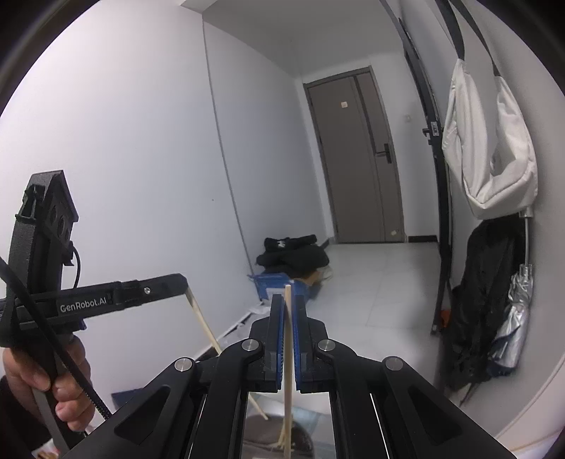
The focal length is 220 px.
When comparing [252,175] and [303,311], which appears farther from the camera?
[252,175]

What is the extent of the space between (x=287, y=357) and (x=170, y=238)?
1016mm

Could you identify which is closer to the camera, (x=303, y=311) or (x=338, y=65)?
(x=303, y=311)

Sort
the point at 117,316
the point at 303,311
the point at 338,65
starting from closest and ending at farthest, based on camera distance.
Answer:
the point at 303,311 → the point at 117,316 → the point at 338,65

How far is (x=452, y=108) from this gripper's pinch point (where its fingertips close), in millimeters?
430

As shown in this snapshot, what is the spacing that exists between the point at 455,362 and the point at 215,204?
4.222ft

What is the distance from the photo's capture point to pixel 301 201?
211.0 centimetres

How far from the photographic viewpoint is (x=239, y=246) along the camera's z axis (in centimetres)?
136.1

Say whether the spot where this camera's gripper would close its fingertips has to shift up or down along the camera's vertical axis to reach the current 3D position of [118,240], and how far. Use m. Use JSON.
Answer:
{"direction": "up", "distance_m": 0.053}

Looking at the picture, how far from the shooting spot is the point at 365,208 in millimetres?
2353

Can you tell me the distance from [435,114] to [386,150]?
1561 mm

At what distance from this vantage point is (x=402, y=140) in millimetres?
1848

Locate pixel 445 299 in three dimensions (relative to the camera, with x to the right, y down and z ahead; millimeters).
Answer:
(990, 344, 1089)

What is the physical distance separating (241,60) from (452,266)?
7.212 feet

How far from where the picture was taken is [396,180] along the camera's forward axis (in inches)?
80.62

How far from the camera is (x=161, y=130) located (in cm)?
85.7

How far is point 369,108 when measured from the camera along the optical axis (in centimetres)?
188.2

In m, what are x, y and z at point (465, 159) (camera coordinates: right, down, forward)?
(0.309, -0.149, 0.266)

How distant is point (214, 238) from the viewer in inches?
46.91

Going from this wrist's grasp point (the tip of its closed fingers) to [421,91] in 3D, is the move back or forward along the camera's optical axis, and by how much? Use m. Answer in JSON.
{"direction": "forward", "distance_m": 0.443}

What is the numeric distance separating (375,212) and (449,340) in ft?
6.922

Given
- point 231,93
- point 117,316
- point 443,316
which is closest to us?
point 117,316

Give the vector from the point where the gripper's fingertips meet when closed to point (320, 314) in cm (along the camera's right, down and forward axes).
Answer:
(20.5, 42.2, 124.2)

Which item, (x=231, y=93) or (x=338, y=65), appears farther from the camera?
(x=338, y=65)

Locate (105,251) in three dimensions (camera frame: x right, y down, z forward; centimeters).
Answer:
(-75.8, 2.8, 66.0)

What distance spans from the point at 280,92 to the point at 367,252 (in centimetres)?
191.0

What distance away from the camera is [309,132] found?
2.291m
